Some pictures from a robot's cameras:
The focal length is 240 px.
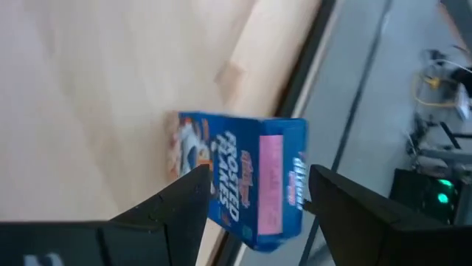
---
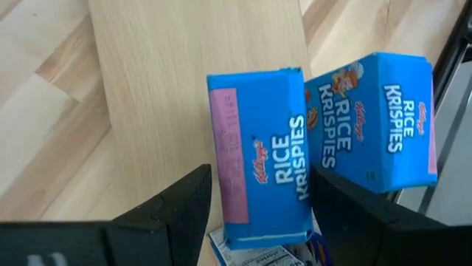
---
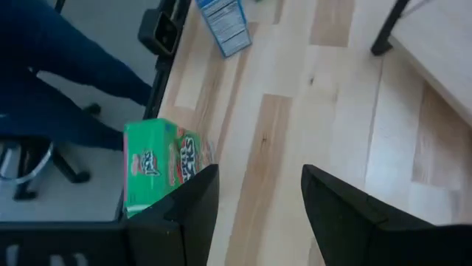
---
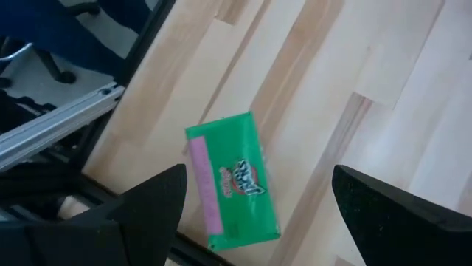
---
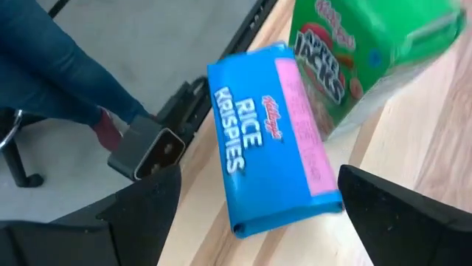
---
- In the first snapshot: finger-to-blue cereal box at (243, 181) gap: 1.5 cm.
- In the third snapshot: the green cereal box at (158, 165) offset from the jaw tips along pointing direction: 6.9 cm.
